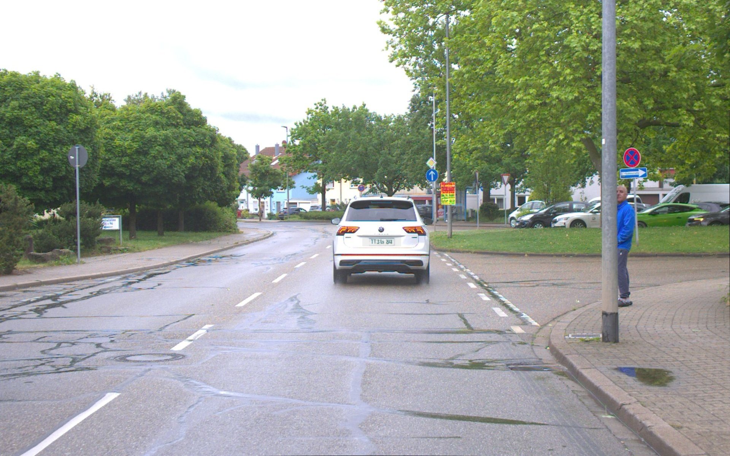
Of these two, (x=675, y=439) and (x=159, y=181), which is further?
(x=159, y=181)

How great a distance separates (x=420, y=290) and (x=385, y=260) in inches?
43.9

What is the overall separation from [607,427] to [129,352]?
6.06m

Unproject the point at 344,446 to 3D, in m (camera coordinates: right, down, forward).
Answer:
(-0.11, 1.39, 8.15)

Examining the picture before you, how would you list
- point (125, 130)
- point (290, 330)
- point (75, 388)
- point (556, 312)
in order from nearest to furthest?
point (75, 388), point (290, 330), point (556, 312), point (125, 130)

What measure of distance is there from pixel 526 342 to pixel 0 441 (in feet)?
23.3

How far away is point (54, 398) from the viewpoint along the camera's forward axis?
1018cm

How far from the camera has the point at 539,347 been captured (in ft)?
45.0

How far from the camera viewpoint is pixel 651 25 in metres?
37.8

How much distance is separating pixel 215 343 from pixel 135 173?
36339 mm

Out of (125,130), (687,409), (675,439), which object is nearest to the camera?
(675,439)

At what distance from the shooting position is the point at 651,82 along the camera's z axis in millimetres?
43057

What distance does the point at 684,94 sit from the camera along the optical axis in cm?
4161

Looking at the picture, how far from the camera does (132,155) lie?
4934 centimetres

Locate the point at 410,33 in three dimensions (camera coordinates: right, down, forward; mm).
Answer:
(1996, -7831, 53967)

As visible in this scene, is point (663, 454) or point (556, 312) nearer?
point (663, 454)

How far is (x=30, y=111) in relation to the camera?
136 ft

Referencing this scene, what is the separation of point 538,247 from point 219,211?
1228 inches

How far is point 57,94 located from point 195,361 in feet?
103

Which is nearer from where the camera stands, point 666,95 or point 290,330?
point 290,330

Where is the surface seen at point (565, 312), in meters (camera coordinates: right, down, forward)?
(2.81, 1.22, 18.06)

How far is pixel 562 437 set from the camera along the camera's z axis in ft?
27.9

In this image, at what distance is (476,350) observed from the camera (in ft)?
44.2
